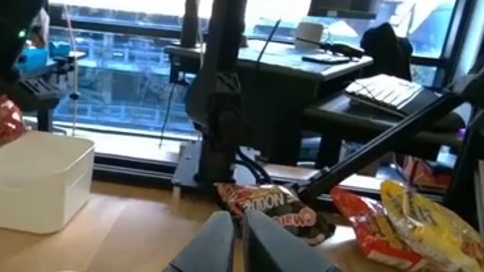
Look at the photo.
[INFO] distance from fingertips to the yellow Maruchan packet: 16.8 inches
